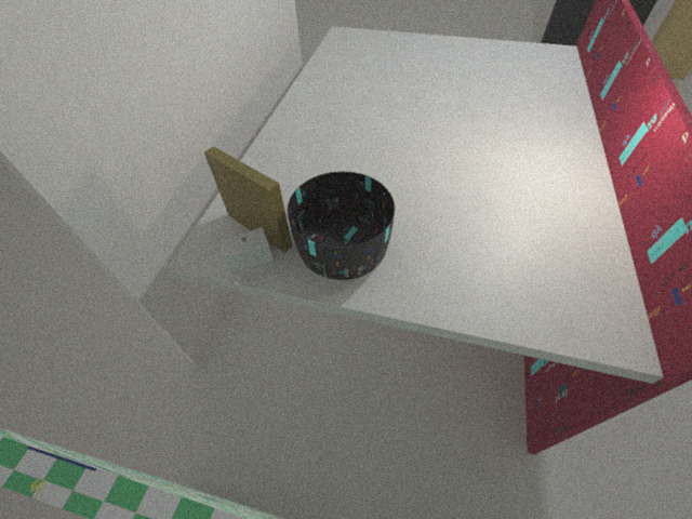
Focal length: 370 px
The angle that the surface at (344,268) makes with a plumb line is 5 deg.
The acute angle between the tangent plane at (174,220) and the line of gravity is 0 deg.
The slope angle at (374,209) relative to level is 84 deg.
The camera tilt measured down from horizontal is 53 deg.
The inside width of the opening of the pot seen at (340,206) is 0.211 m.
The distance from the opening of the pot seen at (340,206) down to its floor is 0.109 m.
